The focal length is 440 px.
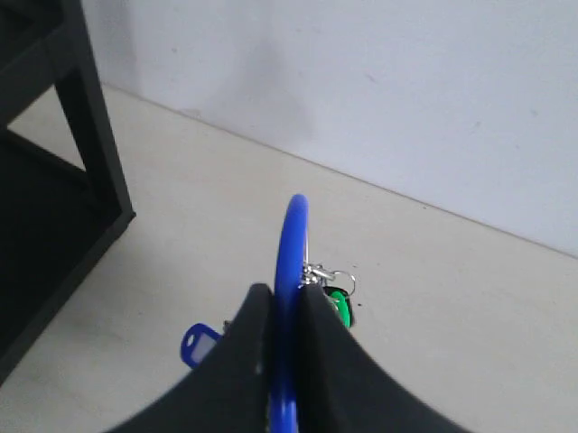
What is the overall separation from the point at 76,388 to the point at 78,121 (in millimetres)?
160

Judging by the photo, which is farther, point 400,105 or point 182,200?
point 182,200

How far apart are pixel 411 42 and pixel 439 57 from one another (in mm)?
19

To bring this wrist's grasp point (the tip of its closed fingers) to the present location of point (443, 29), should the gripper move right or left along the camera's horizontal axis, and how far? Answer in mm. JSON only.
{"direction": "right", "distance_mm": 88}

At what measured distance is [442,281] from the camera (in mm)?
345

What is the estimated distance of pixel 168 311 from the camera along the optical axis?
30.2 cm

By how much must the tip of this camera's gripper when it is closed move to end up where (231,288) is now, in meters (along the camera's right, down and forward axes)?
(-0.039, 0.032, 0.196)

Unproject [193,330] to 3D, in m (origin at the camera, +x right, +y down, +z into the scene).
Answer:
(-0.061, 0.086, 0.291)

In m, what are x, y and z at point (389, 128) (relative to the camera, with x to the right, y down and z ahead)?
(0.075, -0.051, 0.328)

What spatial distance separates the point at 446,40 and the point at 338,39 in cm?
6.5

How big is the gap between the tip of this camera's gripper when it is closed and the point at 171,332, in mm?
200

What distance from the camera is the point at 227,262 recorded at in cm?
32.5

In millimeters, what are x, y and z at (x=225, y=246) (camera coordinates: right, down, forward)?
(-47, 36, 331)

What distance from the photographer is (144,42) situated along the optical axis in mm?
343

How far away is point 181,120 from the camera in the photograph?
381 millimetres

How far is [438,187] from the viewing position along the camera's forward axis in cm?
36.2

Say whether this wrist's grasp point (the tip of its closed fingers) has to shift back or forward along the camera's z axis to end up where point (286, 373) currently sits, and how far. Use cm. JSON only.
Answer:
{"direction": "back", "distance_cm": 1.9}

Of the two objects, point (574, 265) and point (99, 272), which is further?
point (574, 265)

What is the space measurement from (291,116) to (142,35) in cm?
12.7

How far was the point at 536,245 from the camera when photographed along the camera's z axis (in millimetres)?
376

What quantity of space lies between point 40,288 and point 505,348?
318mm

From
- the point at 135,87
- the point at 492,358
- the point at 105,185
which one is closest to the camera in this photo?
the point at 105,185

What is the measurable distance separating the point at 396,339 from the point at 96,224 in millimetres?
222

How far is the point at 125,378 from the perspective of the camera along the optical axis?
0.279 m

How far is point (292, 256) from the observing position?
0.117 m

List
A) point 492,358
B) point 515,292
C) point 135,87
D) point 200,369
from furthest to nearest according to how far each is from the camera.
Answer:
point 135,87 → point 515,292 → point 492,358 → point 200,369
